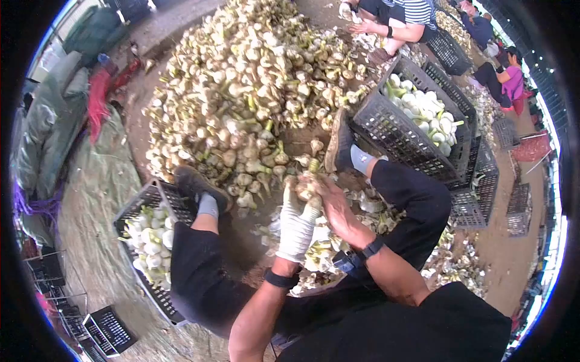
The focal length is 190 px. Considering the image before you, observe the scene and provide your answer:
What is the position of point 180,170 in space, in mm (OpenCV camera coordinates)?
(-407, -13, 589)

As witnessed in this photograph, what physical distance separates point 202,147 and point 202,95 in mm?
207

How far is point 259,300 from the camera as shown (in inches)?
10.85

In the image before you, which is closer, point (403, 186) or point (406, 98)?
point (403, 186)

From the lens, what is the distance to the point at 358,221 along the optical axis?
13.20 inches

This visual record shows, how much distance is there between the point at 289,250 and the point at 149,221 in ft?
1.640

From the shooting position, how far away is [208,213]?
54.5 cm

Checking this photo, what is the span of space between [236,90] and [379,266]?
72.4cm

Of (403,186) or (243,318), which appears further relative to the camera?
(403,186)

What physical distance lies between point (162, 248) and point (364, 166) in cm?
72.6

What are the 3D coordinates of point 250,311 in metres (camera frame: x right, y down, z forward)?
(-0.075, 0.249, 0.264)

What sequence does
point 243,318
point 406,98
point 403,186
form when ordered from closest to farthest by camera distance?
point 243,318
point 403,186
point 406,98

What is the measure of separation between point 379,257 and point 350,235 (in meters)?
0.079

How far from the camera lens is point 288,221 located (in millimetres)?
328

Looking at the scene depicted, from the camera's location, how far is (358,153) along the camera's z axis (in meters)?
0.635

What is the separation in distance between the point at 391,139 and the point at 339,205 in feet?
1.554

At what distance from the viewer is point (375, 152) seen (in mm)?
744

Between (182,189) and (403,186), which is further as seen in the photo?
(182,189)

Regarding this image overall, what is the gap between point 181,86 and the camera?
27.43 inches

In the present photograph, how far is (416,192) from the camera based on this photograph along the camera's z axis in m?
0.435

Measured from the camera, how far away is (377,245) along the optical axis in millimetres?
317

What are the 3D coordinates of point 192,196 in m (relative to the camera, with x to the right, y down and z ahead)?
(-0.363, 0.079, 0.605)

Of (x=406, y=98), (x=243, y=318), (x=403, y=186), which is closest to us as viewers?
(x=243, y=318)
